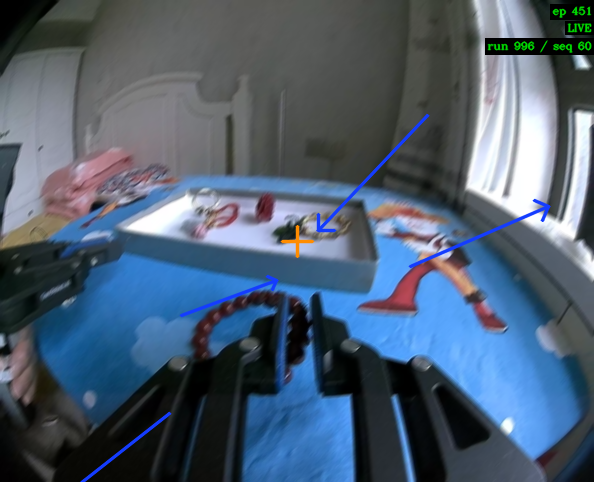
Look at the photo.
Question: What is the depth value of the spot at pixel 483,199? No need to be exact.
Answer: about 33 centimetres

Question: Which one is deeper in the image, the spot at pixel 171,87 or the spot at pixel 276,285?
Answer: the spot at pixel 171,87

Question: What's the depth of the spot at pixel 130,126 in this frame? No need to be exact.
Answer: about 100 centimetres

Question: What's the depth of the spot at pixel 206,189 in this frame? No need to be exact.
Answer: about 35 centimetres

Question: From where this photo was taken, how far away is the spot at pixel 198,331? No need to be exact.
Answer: about 14 centimetres

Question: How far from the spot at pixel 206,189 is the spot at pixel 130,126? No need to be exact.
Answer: about 128 centimetres

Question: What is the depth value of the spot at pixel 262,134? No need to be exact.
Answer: about 96 centimetres

